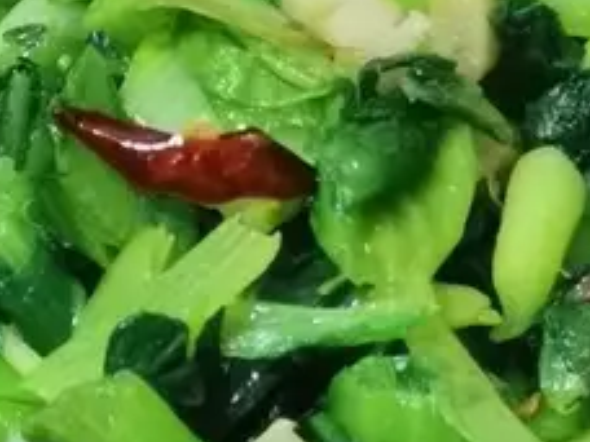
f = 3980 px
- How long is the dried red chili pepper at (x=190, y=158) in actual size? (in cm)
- 3.0 centimeters.
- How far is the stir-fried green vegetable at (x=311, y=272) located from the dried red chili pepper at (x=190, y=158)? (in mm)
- 20 millimeters.
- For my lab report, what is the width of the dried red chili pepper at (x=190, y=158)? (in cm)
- 0.8 centimeters.
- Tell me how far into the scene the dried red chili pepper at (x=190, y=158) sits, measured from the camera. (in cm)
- 46.3 centimeters.
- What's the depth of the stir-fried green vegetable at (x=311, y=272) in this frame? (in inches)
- 18.0 inches.
